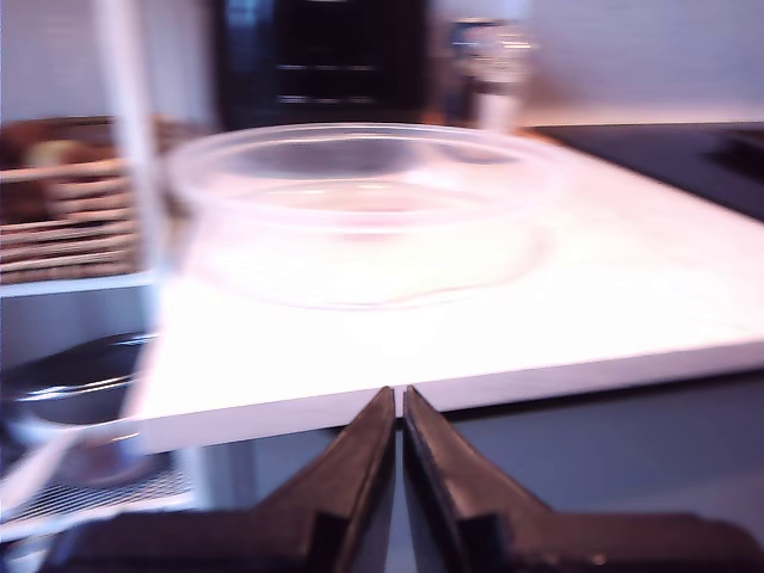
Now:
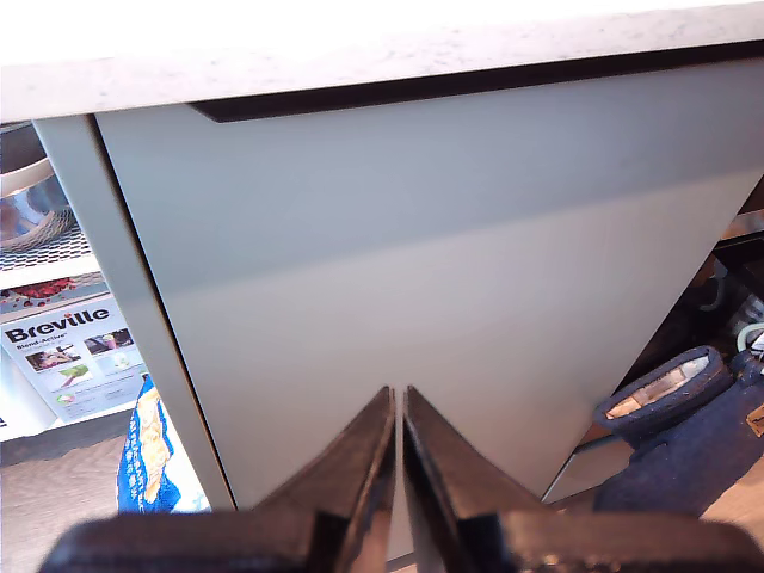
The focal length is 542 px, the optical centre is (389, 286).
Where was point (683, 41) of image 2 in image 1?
[732, 366]
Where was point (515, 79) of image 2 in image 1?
[585, 397]
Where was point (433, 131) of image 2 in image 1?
[516, 435]
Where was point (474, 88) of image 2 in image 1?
[550, 405]
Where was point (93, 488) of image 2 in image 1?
out of view
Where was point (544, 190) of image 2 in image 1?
[622, 481]
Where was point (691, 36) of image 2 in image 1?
[739, 362]
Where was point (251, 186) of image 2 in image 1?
hidden
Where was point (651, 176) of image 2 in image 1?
[726, 467]
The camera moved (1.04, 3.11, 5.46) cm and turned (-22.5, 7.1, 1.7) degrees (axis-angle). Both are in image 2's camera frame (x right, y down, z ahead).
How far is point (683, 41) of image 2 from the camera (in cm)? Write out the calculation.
Same point in image 1: (732, 366)
Lens distortion: small
Corrected for the turn = (732, 366) rotated by (22.5, -7.1, -1.7) degrees = (649, 142)
Disparity in y = 142 - 41 = 101 px
Pixels from centre = 142 - 286 = -144 px
Depth = (focal length * move down - pixels from centre * move ahead) / disparity = (542 * 3.11 - (-144) * 5.46) / 101 = (1685.62 - (-786.24)) / 101 = 2471.86 / 101 = 24.5 cm
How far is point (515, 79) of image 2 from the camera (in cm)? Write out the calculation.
Same point in image 1: (585, 397)
Lens distortion: small
Corrected for the turn = (585, 397) rotated by (22.5, -7.1, -1.7) degrees = (511, 176)
Disparity in y = 176 - 79 = 97 px
Pixels from centre = 176 - 286 = -110 px
Depth = (focal length * move down - pixels from centre * move ahead) / disparity = (542 * 3.11 - (-110) * 5.46) / 97 = (1685.62 - (-600.6)) / 97 = 2286.22 / 97 = 23.6 cm
